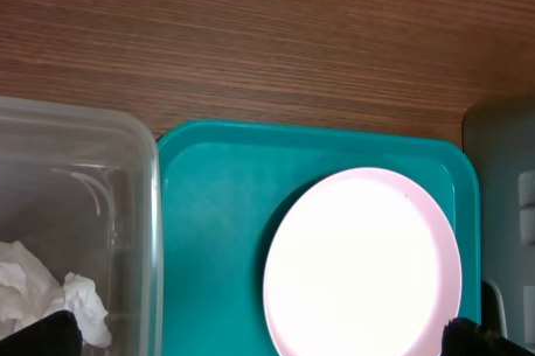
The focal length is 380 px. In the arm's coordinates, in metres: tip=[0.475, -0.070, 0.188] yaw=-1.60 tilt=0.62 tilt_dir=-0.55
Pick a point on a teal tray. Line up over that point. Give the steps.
Teal tray: pixel (240, 167)
Spot straight below the gripper: (171, 262)
Error right in the image: about 0.050 m
Error up in the image: about 0.073 m
Image right, in the arm's axes = (cos(yaw), sin(yaw)) = (cos(-1.60), sin(-1.60)) = (-0.029, -1.000)
Image up, in the arm's axes = (-sin(yaw), cos(yaw)) = (1.000, -0.029)
Move = error right * image right + error up * image up = 0.050 * (-0.029, -1.000) + 0.073 * (1.000, -0.029) = (0.072, -0.052) m
Goal = tip + move = (0.475, -0.070) + (0.072, -0.052) = (0.547, -0.122) m
Length of the move = sqrt(0.072^2 + (-0.052)^2) = 0.089 m
Lined up before the move (within 0.02 m)? 0.089 >= 0.02, so no
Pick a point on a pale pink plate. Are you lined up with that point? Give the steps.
Pale pink plate: pixel (363, 266)
Spot straight below the gripper: (171, 262)
Error right in the image: about 0.161 m
Error up in the image: about -0.005 m
Image right, in the arm's axes = (cos(yaw), sin(yaw)) = (cos(-1.60), sin(-1.60)) = (-0.029, -1.000)
Image up, in the arm's axes = (-sin(yaw), cos(yaw)) = (1.000, -0.029)
Move = error right * image right + error up * image up = 0.161 * (-0.029, -1.000) + (-0.005) * (1.000, -0.029) = (-0.010, -0.161) m
Goal = tip + move = (0.475, -0.070) + (-0.010, -0.161) = (0.465, -0.231) m
Length of the move = sqrt((-0.010)^2 + (-0.161)^2) = 0.161 m
Lined up (within 0.02 m)? 0.161 >= 0.02, so no
